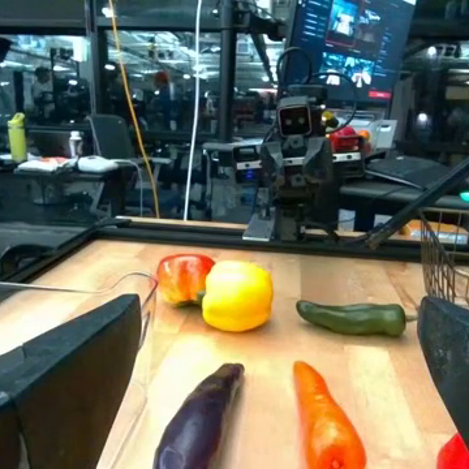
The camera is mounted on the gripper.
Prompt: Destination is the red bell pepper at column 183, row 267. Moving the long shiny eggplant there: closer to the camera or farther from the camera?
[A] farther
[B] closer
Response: A

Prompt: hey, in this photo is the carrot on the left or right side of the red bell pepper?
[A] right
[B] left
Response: A

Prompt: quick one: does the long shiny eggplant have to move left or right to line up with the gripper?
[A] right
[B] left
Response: A

